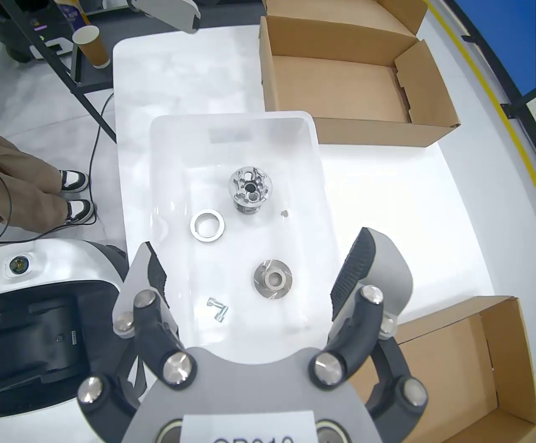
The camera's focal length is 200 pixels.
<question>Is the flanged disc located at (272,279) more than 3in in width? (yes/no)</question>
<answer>No.</answer>
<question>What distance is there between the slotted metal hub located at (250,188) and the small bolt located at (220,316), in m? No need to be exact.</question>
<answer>Straight line: 0.17m.</answer>
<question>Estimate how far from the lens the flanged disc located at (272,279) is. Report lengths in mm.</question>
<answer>The flanged disc located at (272,279) sits about 278mm away.</answer>
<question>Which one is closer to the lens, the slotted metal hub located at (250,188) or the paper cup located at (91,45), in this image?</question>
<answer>The slotted metal hub is closer.</answer>
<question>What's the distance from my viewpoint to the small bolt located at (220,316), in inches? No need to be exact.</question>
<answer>Maybe 10in.</answer>
